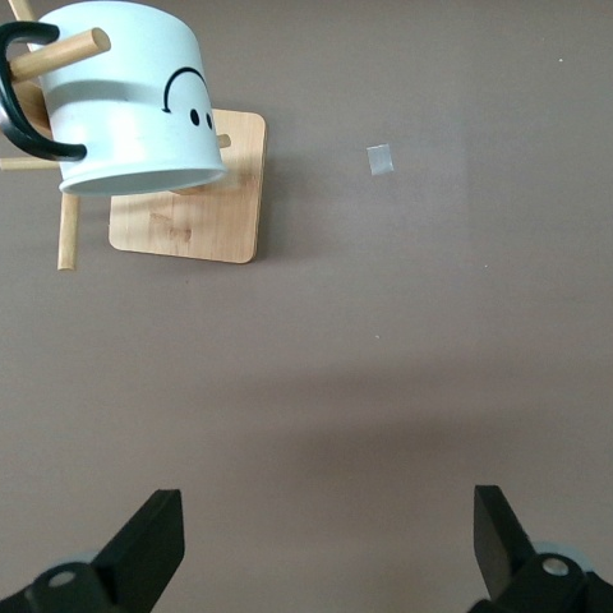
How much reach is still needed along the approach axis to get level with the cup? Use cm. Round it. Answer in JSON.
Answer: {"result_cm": 11}
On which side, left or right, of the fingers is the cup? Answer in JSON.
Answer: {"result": "left"}
